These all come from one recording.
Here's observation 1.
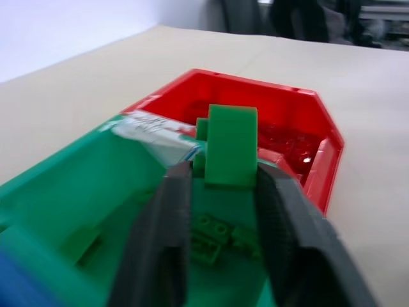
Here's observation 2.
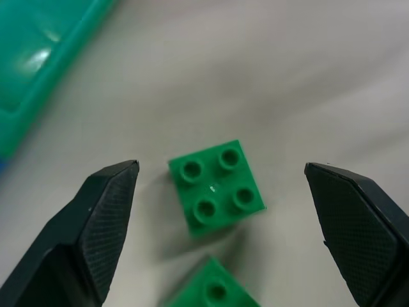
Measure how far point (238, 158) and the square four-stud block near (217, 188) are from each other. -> 15 mm
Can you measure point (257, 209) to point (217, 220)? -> 17 mm
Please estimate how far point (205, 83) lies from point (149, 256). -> 84 mm
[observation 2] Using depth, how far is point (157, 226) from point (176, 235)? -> 9 mm
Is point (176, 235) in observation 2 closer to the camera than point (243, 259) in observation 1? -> Yes
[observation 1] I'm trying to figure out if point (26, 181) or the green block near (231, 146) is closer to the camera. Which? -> The green block near (231, 146)
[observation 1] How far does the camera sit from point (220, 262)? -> 178 mm
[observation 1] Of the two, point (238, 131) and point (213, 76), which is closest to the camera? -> Point (238, 131)
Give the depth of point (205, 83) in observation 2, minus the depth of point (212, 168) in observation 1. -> 33 mm
